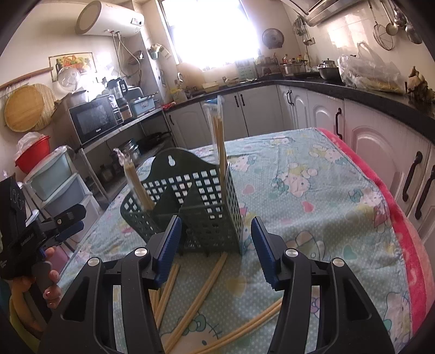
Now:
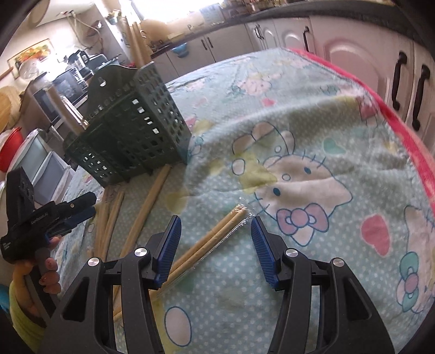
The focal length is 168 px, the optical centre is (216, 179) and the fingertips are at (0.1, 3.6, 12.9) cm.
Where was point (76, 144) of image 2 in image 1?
[138, 215]
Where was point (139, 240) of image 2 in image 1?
[201, 310]
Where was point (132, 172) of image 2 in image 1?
[190, 250]
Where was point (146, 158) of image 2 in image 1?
[208, 245]
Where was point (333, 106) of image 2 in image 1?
[356, 218]
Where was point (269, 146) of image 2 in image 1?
[307, 251]
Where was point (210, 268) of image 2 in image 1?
[263, 333]
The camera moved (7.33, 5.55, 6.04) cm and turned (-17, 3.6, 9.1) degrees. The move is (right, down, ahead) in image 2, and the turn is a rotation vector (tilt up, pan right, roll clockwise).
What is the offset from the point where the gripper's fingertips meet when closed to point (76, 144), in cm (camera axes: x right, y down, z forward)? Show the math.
Match in image 1: (138, 215)
Lens distortion: too large to triangulate
Depth by eye ≈ 17.1 cm
Right of the camera ≈ -19.9 cm
Down from the camera ≈ -5.0 cm
Offset = (right, down, depth) - fingertips = (-19.9, -5.0, 17.1) - (0.1, 3.6, 12.9) = (-20.0, -8.6, 4.2) cm
Would closing now pinch that exact spot? no
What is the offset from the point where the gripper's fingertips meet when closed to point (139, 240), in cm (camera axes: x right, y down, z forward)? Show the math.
Match in image 1: (201, 310)
Lens distortion: too large to triangulate
Depth by eye ≈ 15.8 cm
Right of the camera ≈ -8.2 cm
Down from the camera ≈ 6.5 cm
Offset = (right, down, depth) - fingertips = (-8.2, 6.5, 15.8) - (0.1, 3.6, 12.9) = (-8.3, 2.9, 2.9) cm
Would closing now pinch that exact spot? no
